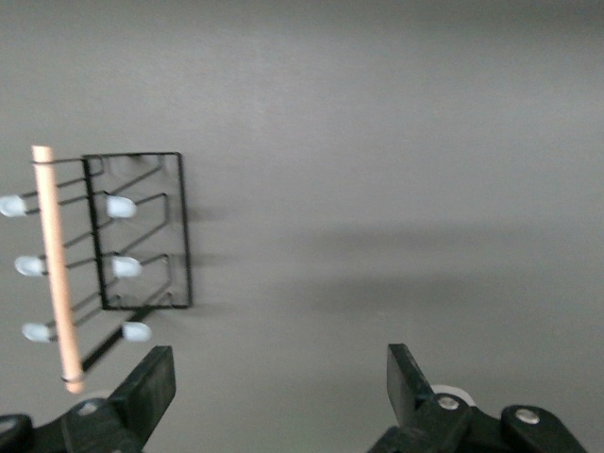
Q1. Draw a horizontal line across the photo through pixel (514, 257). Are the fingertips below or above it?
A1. below

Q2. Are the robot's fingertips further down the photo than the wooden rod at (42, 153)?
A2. yes

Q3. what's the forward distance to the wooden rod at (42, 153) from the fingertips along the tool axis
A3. 15.9 centimeters

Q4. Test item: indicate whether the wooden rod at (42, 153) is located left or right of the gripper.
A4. left

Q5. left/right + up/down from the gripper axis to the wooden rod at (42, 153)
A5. left by 21.6 centimeters; up by 11.5 centimeters

